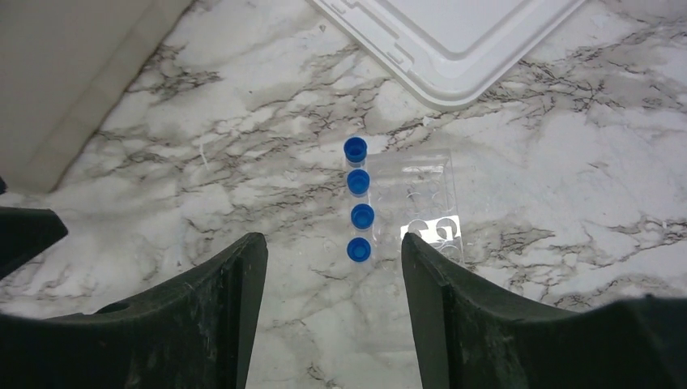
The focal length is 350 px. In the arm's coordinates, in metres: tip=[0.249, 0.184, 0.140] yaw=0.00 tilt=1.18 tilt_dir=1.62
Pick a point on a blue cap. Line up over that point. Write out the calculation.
Blue cap: at (359, 250)
Where the gripper would land: (345, 254)
Offset right in the image ≈ 0.008 m
Offset up in the image ≈ 0.001 m
Image right, in the arm's axes = (cos(yaw), sin(yaw)) = (cos(0.00), sin(0.00)) = (1.000, 0.000)
Image up, in the arm's axes = (-sin(yaw), cos(yaw)) = (0.000, 1.000)
Move = offset right × image right + offset up × image up = 0.008 × (1.000, 0.000) + 0.001 × (0.000, 1.000) = (0.008, 0.001) m
Target = tip + move = (0.249, 0.184) + (0.008, 0.001) = (0.257, 0.185) m
Length of the move = √(0.008² + 0.001²) = 0.008 m
Lined up before moving (within 0.02 m)? 0.008 < 0.02, so yes
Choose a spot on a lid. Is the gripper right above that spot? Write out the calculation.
Lid: at (361, 212)
Where the gripper would land: (345, 254)
Offset right in the image ≈ 0.010 m
Offset up in the image ≈ 0.021 m
Image right, in the arm's axes = (cos(yaw), sin(yaw)) = (cos(0.00), sin(0.00)) = (1.000, 0.000)
Image up, in the arm's axes = (-sin(yaw), cos(yaw)) = (0.000, 1.000)
Move = offset right × image right + offset up × image up = 0.010 × (1.000, 0.000) + 0.021 × (0.000, 1.000) = (0.010, 0.021) m
Target = tip + move = (0.249, 0.184) + (0.010, 0.021) = (0.259, 0.205) m
Length of the move = √(0.010² + 0.021²) = 0.023 m
Lined up (within 0.02 m)? 0.023 ≥ 0.02, so no
